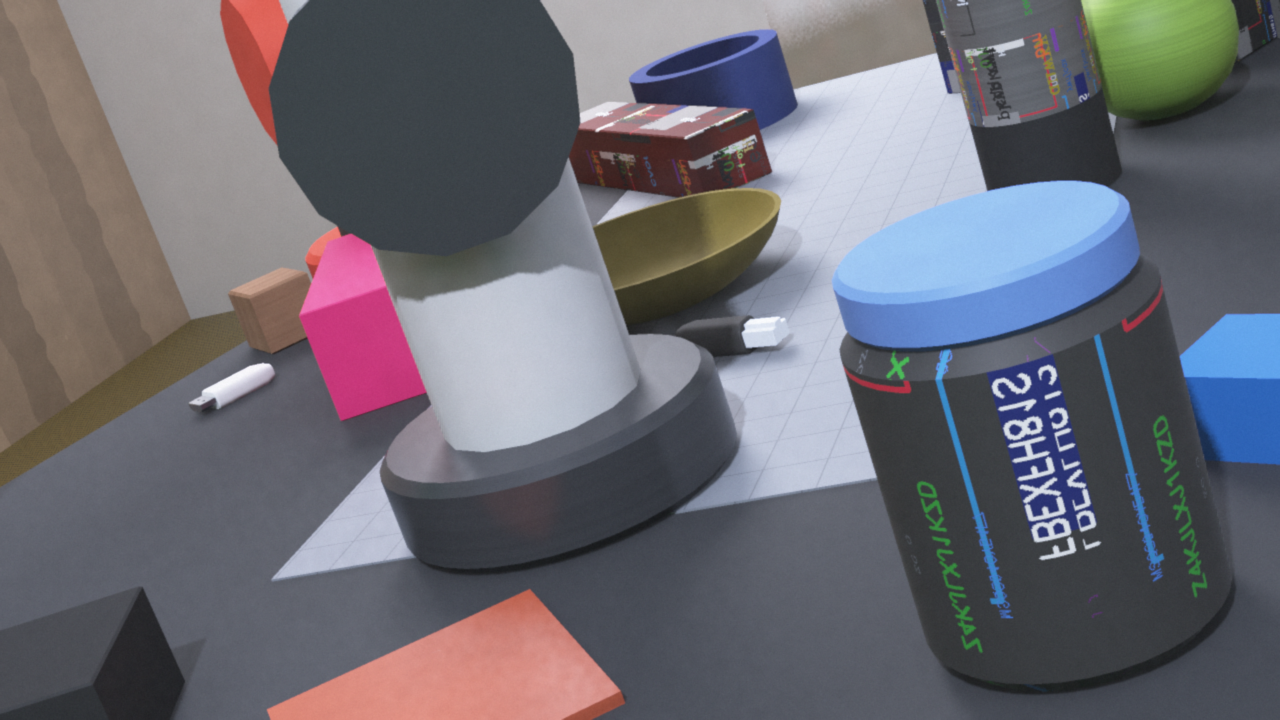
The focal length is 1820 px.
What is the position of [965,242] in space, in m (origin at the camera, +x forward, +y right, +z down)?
(0.435, 0.078, -0.028)

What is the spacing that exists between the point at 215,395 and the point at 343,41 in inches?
15.76

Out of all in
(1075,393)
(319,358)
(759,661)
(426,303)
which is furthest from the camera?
(319,358)

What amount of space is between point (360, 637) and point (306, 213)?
13.739 feet

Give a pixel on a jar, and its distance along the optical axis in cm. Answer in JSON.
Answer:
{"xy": [1033, 436], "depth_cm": 41.3}

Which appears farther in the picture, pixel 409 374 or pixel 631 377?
pixel 409 374

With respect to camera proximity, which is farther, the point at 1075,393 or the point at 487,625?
the point at 487,625

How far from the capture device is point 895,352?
1.394 ft

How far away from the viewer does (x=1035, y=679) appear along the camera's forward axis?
437 mm

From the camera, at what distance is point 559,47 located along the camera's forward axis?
567 mm

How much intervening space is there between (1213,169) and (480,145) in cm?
36.1

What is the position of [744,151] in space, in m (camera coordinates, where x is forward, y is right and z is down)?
(1.008, 0.058, -0.116)

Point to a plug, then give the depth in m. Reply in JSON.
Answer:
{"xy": [734, 334], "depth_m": 0.739}

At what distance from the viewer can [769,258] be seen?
0.863m

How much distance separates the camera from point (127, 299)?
15.576 ft

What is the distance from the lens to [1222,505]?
50.3 centimetres

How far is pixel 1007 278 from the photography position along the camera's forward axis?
40.5cm

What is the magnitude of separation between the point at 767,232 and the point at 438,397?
0.236m

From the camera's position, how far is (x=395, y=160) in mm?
572
